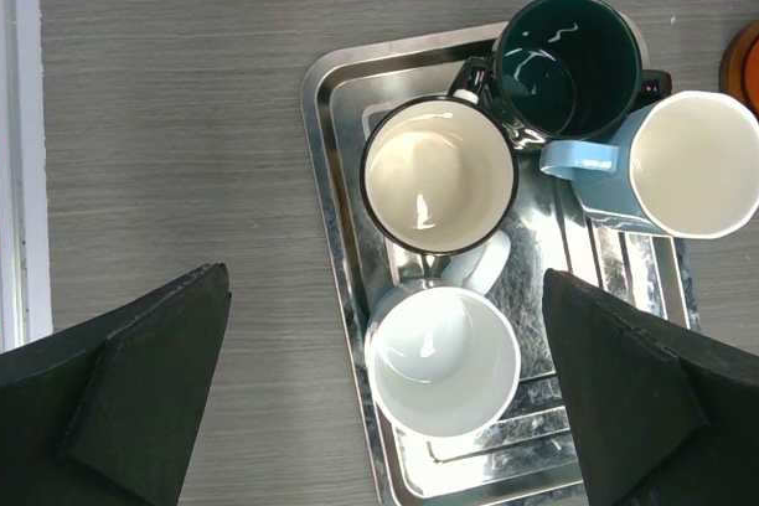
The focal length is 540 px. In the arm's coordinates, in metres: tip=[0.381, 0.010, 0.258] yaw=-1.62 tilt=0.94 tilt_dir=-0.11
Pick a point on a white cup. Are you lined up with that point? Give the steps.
White cup: at (442, 351)
Where the gripper would land if lowered vertically: (362, 258)
Error right in the image ~ 0.048 m
Error up in the image ~ -0.057 m
Image right, in the arm's axes = (cos(yaw), sin(yaw)) = (cos(-1.62), sin(-1.62)) = (-0.049, -0.999)
Image up, in the arm's axes = (-sin(yaw), cos(yaw)) = (0.999, -0.049)
Move = error right * image right + error up * image up = 0.048 * (-0.049, -0.999) + (-0.057) * (0.999, -0.049) = (-0.059, -0.045) m
New position = tip + move = (0.381, 0.010) + (-0.059, -0.045) = (0.322, -0.035) m
Length of the move = sqrt((-0.059)**2 + (-0.045)**2) = 0.074 m
Lined up (within 0.02 m)? 0.074 >= 0.02, so no
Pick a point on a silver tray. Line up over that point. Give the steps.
Silver tray: at (511, 465)
Where the gripper would land if lowered vertically: (362, 258)
Error right in the image ~ 0.111 m
Error up in the image ~ -0.155 m
Image right, in the arm's axes = (cos(yaw), sin(yaw)) = (cos(-1.62), sin(-1.62)) = (-0.049, -0.999)
Image up, in the arm's axes = (-sin(yaw), cos(yaw)) = (0.999, -0.049)
Move = error right * image right + error up * image up = 0.111 * (-0.049, -0.999) + (-0.155) * (0.999, -0.049) = (-0.160, -0.103) m
New position = tip + move = (0.381, 0.010) + (-0.160, -0.103) = (0.221, -0.093) m
Length of the move = sqrt((-0.160)**2 + (-0.103)**2) = 0.190 m
Lined up before the move (within 0.02 m)? 0.190 >= 0.02, so no
